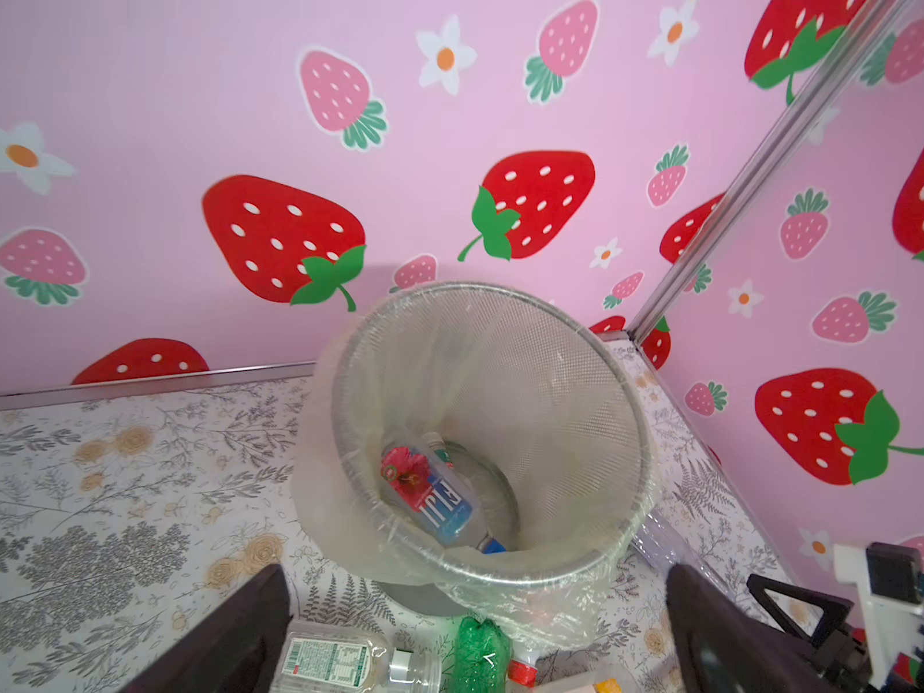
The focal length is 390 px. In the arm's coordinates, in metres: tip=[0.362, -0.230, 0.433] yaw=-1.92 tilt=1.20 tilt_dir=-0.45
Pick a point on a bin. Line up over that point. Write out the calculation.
Bin: pixel (541, 384)
Spot straight below the gripper: below the image
Error right in the image ≈ 0.133 m
Error up in the image ≈ 0.254 m
Image right, in the arm's axes = (cos(yaw), sin(yaw)) = (cos(-1.92), sin(-1.92)) = (-0.342, -0.940)
Image up, in the arm's axes = (-sin(yaw), cos(yaw)) = (0.940, -0.342)
Move = error right × image right + error up × image up = 0.133 × (-0.342, -0.940) + 0.254 × (0.940, -0.342) = (0.193, -0.212) m
New position = tip + move = (0.362, -0.230) + (0.193, -0.212) = (0.555, -0.442) m
Length of the move = √(0.193² + (-0.212)²) = 0.287 m
Lined up already (within 0.02 m)? 0.287 ≥ 0.02, so no
